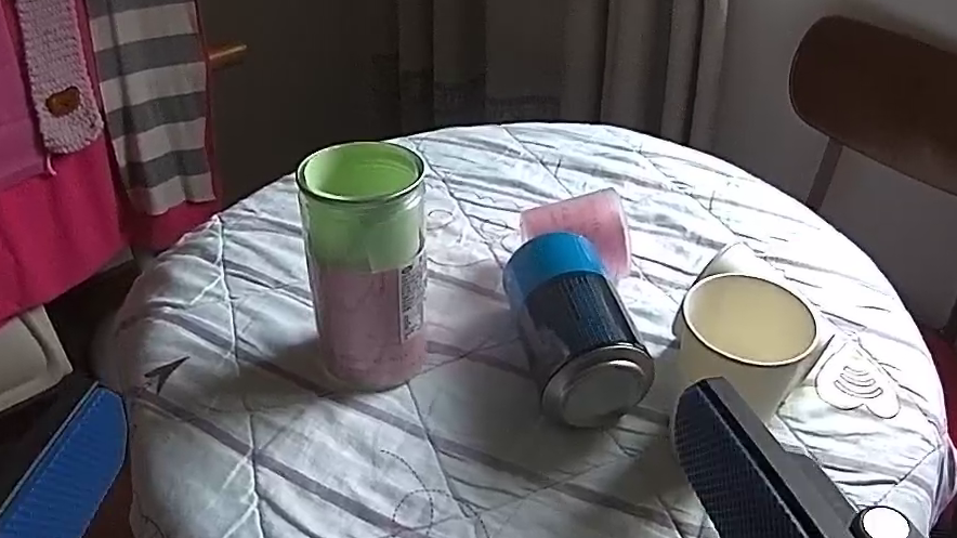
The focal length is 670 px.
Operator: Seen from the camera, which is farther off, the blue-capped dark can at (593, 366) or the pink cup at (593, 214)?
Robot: The pink cup.
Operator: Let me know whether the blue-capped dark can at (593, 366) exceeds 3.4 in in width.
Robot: No.
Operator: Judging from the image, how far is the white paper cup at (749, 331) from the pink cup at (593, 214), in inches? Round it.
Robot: 6 in.
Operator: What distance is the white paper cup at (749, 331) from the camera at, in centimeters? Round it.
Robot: 31 cm.
